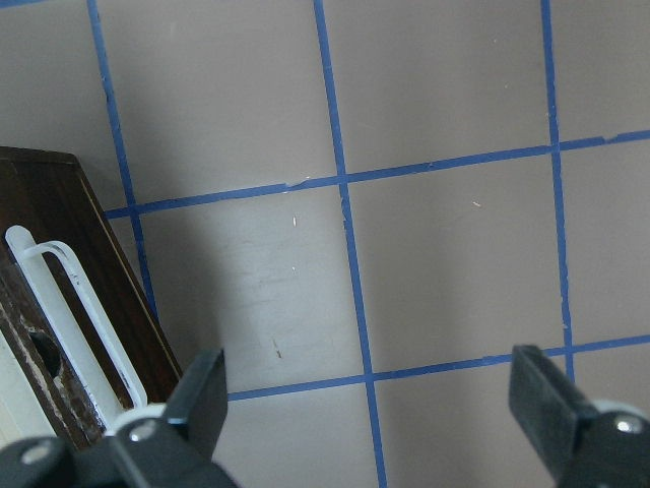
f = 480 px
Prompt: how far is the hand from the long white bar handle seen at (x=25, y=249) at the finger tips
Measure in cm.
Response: 32.8 cm

